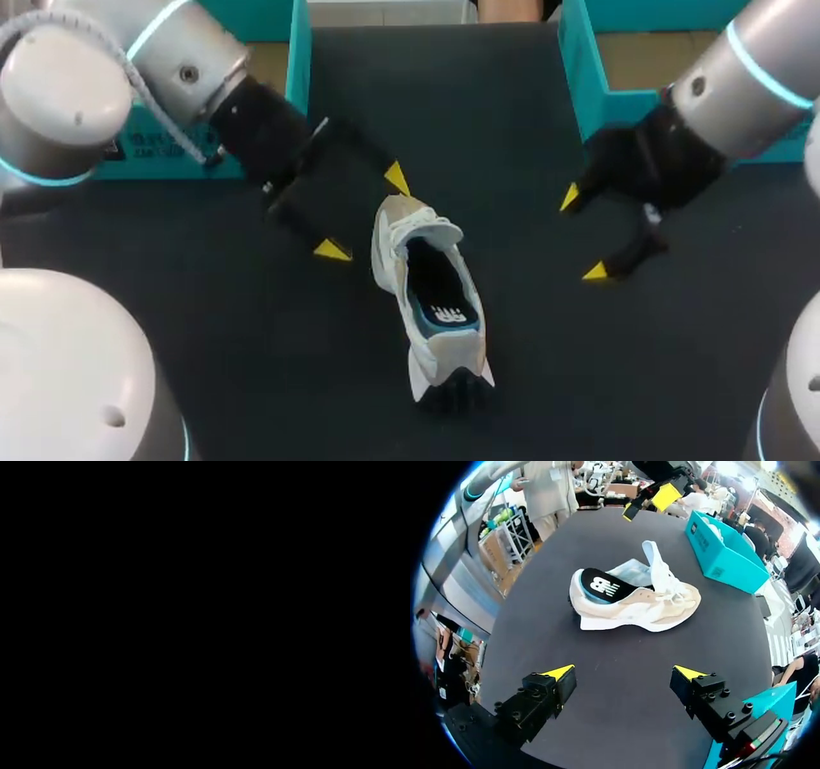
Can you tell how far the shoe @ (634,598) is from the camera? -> approx. 8.0 inches
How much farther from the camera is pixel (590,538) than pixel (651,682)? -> approx. 7.9 inches
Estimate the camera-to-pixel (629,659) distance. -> approx. 10.3 inches
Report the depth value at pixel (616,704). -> approx. 8.7 inches
